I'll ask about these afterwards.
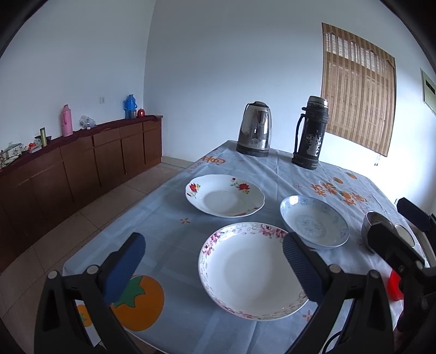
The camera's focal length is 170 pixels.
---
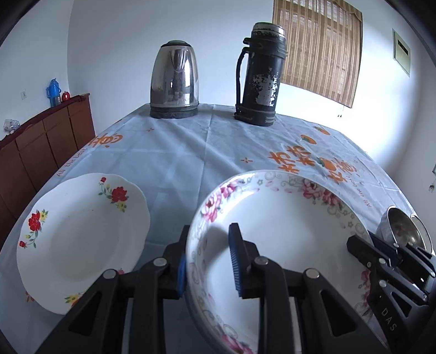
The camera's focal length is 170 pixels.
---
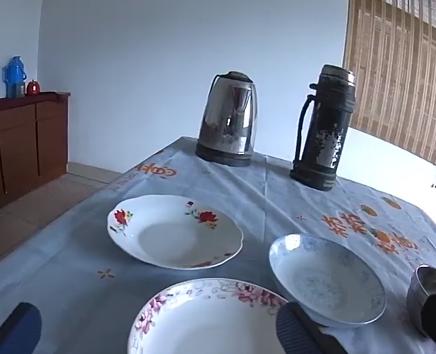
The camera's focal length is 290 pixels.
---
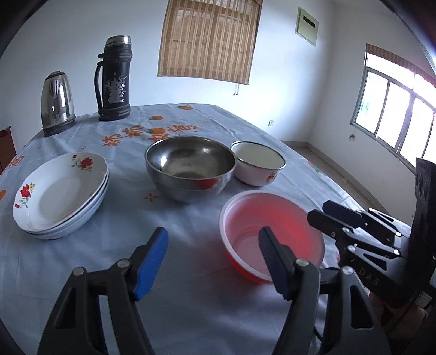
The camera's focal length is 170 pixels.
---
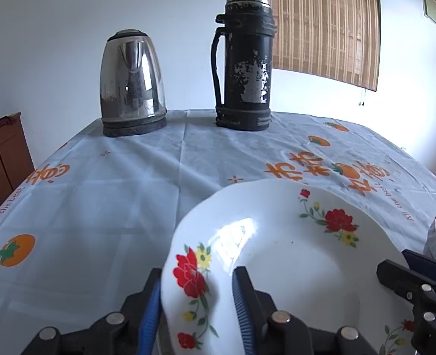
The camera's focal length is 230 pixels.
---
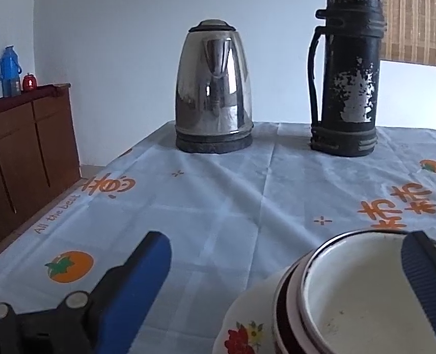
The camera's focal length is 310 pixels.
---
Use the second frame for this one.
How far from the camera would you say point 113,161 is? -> Point 113,161 sits about 0.26 m away.
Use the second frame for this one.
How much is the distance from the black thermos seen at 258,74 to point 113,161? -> Just about 0.42 m.
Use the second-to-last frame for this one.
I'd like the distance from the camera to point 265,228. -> It's about 0.17 m away.
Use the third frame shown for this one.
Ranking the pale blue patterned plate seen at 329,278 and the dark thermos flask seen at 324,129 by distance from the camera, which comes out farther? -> Farther: the dark thermos flask
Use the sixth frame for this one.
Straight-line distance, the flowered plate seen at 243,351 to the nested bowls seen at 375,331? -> Somewhere around 0.08 m.
